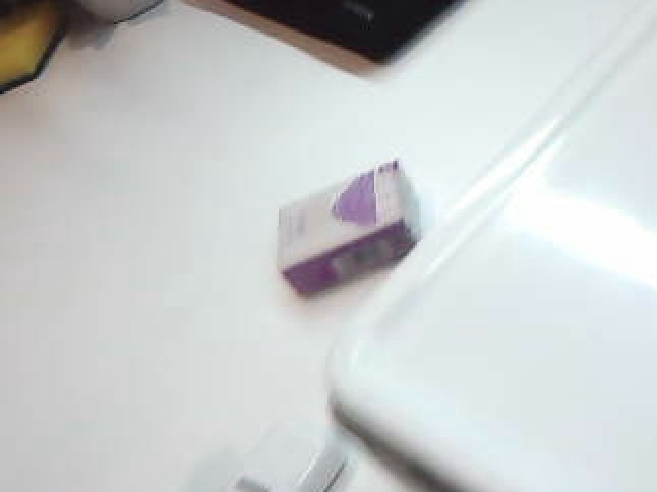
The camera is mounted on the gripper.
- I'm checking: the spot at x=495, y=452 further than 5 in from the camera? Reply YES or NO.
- YES
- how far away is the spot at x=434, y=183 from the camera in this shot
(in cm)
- 53.4 cm
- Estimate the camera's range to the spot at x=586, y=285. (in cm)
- 20.0 cm
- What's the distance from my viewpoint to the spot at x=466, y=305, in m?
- 0.215 m
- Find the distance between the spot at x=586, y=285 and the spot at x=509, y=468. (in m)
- 0.048 m
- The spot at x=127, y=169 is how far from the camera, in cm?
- 73.6 cm
